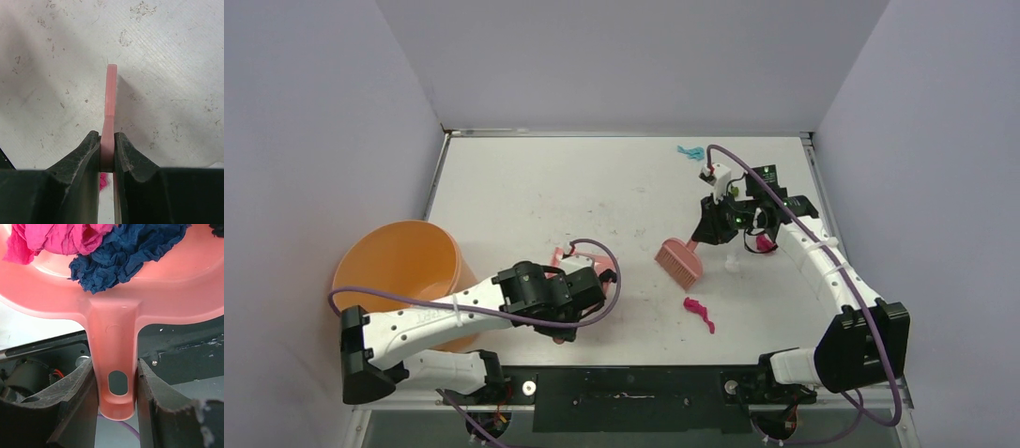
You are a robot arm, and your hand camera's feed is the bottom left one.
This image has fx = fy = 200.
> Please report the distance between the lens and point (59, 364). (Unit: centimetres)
I'd say 32.7 centimetres.
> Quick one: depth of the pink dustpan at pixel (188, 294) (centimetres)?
Somewhere near 10.6 centimetres.
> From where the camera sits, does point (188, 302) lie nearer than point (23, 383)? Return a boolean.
true
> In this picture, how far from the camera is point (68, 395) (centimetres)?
7.9 centimetres.
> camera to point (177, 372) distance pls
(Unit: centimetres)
It's about 31.9 centimetres away.
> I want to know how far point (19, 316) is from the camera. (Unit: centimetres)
About 29.4 centimetres.
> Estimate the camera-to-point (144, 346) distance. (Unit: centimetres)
Roughly 30.0 centimetres.
